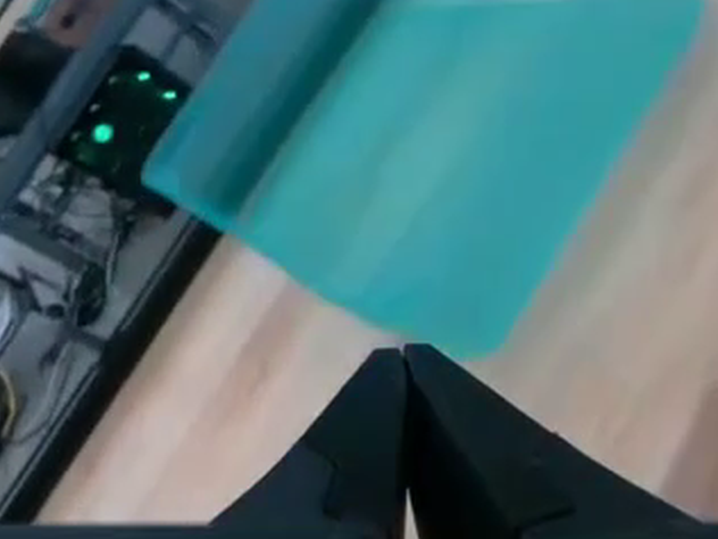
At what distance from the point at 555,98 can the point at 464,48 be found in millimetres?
146

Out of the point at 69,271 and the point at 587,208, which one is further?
the point at 69,271

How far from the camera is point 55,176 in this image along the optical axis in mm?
2746

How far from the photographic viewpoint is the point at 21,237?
8.980ft

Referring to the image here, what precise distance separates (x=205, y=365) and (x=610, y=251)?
0.23 meters

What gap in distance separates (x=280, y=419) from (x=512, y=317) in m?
0.12

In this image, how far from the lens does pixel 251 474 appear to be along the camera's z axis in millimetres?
333

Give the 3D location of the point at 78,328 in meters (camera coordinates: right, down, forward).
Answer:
(-1.055, 0.221, 2.723)

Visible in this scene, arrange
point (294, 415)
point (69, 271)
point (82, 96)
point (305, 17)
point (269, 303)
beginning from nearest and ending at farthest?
point (294, 415)
point (269, 303)
point (305, 17)
point (82, 96)
point (69, 271)

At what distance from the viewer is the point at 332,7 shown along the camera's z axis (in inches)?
17.54

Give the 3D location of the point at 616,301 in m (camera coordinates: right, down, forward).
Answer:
(0.084, 0.010, 0.246)

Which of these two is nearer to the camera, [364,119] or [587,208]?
[587,208]

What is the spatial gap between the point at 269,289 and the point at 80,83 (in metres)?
2.43

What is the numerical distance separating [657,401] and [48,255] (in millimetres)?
2882

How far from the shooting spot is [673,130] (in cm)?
26.4

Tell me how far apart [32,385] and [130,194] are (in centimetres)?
83.3

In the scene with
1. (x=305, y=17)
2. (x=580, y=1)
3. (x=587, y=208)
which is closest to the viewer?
(x=580, y=1)

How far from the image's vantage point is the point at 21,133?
2.62 metres

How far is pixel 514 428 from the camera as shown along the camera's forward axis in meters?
0.08

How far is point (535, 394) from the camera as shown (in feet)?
0.82

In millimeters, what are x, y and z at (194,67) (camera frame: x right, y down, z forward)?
(-678, -830, 2971)

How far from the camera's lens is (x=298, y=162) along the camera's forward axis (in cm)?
44.3

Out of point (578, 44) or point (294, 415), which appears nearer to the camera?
point (578, 44)
